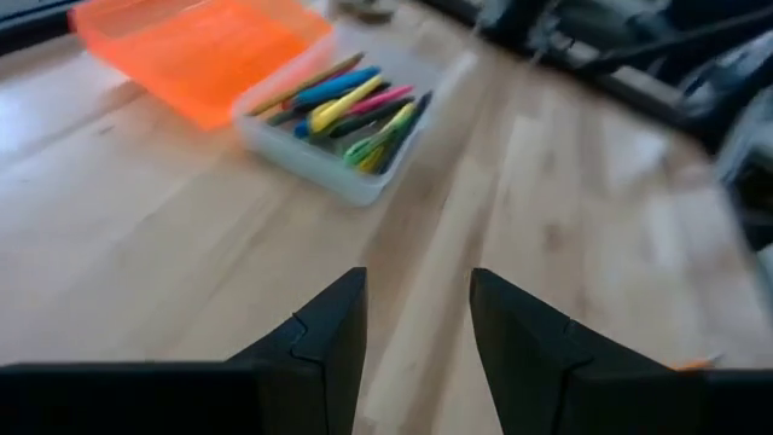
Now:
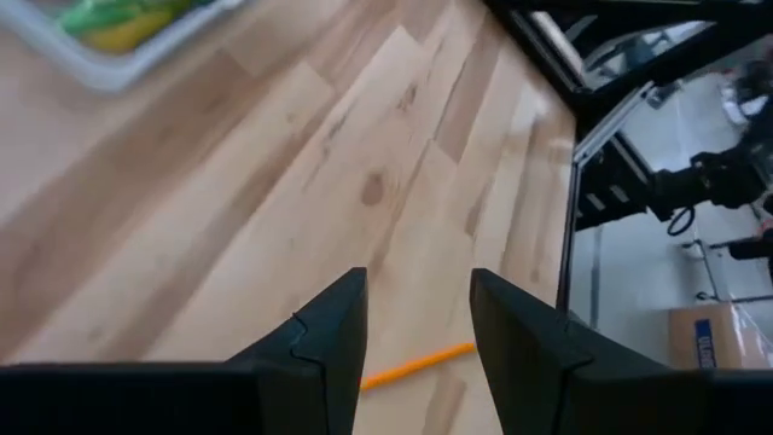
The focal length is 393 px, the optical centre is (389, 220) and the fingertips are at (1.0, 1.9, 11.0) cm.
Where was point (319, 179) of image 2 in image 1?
[512, 236]
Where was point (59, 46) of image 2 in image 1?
[341, 178]
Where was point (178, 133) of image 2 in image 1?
[412, 219]
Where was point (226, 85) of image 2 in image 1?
[428, 181]
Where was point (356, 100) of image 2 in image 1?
[512, 172]
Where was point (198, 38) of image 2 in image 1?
[407, 154]
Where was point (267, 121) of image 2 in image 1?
[460, 200]
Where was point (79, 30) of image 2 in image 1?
[348, 167]
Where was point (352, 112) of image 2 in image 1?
[512, 182]
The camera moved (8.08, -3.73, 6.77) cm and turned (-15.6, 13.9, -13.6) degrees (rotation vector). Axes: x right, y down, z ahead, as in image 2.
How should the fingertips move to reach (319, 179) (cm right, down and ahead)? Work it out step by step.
Same point in image 1: (512, 236)
Lens distortion: small
With the camera's turn undone = (512, 236) rotated by (15.6, -13.9, 13.6) degrees = (420, 146)
Disparity in x = 420 - 319 = 101 px
Pixels from centre = 420 - 389 = 31 px
Depth = (focal length * move right - pixels from centre * move ahead) / disparity = (393 * 8.08 - 31 * 6.77) / 101 = (3175.44 - 209.87) / 101 = 2965.57 / 101 = 29.4 cm
Right of the camera = (x - centre x) * depth / focal length = (319 - 389) * 29.4 / 393 = -5.2 cm
Down from the camera = (y - centre y) * depth / focal length = (179 - 220) * 29.4 / 393 = -3.1 cm
From the fingertips = (right, down, depth) - fingertips = (-5.2, -3.1, 29.4) - (1.0, 1.9, 11.0) = (-6.2, -5.0, 18.4) cm
If I closed now, would that point be between the fingertips? no
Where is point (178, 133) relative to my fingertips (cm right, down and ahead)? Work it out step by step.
Same point in image 1: (412, 219)
Lens distortion: small
With the camera's turn undone = (412, 219) rotated by (15.6, -13.9, 13.6) degrees = (328, 103)
Disparity in x = 328 - 178 = 150 px
Pixels from centre = 328 - 389 = -61 px
Depth = (focal length * move right - pixels from centre * move ahead) / disparity = (393 * 8.08 - (-61) * 6.77) / 150 = (3175.44 - (-412.97)) / 150 = 3588.41 / 150 = 23.9 cm
Right of the camera: about -13.0 cm
Down from the camera: about -5.4 cm
From the fingertips = (right, down, depth) - fingertips = (-13.0, -5.4, 23.9) - (1.0, 1.9, 11.0) = (-14.0, -7.3, 12.9) cm
If I closed now, would that point be between the fingertips? no
